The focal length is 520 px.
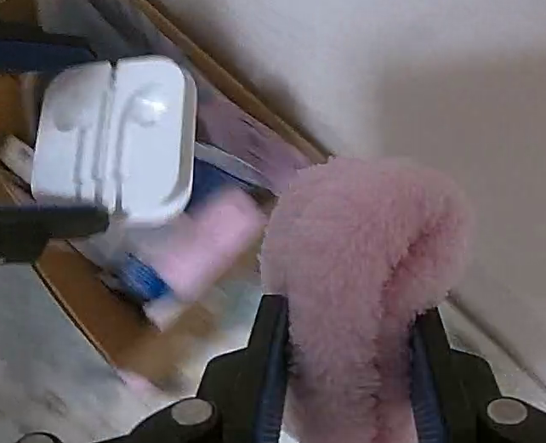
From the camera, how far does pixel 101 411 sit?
0.369m

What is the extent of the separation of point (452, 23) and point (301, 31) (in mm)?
91

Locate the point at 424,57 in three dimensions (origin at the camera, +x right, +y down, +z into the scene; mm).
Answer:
(52, -57, 169)

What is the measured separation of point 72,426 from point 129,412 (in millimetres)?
51

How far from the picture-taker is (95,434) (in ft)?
1.189

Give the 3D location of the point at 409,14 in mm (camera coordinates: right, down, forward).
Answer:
(45, -69, 160)

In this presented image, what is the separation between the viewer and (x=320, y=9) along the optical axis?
0.198 metres

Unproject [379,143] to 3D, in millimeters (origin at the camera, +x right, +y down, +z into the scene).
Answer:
(49, -36, 236)

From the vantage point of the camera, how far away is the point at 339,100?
0.238 meters

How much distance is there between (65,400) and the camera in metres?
0.373

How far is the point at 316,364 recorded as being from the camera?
0.366 ft

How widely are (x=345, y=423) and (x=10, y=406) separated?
36.5 cm

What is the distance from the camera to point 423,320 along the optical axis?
0.364 ft

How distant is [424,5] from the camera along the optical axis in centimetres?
15.0

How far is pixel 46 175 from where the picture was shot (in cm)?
19.1
